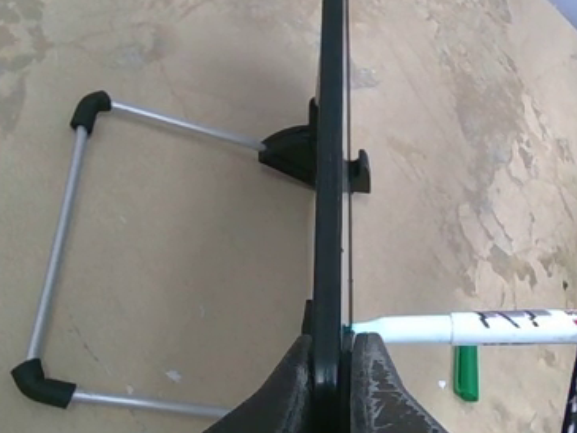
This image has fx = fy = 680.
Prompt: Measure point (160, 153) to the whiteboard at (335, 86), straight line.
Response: They're about 228 millimeters apart.

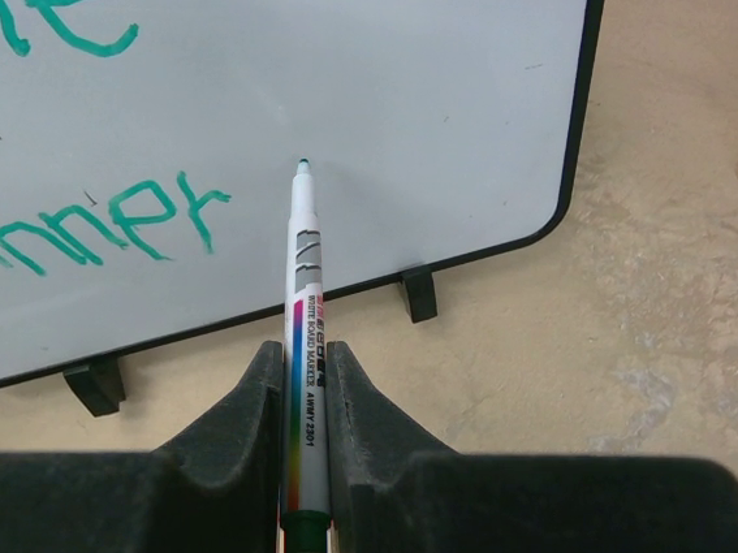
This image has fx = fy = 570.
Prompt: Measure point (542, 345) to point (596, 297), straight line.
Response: They're about 37 millimeters apart.

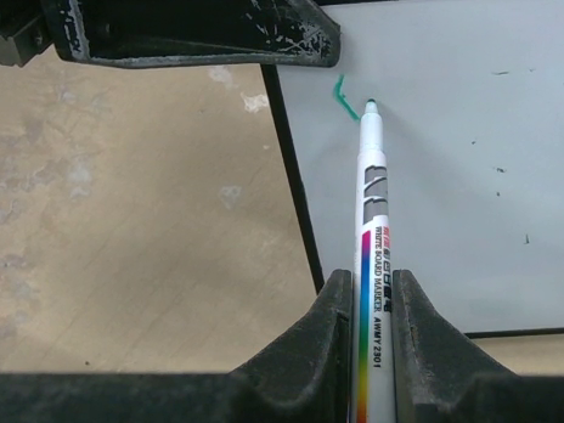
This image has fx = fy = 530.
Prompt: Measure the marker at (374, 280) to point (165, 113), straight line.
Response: They're about 296 millimeters apart.

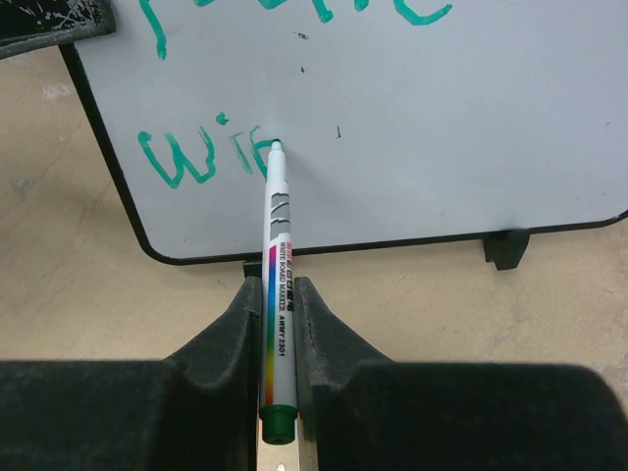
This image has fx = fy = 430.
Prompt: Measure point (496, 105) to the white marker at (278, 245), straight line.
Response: They're about 124 millimeters apart.

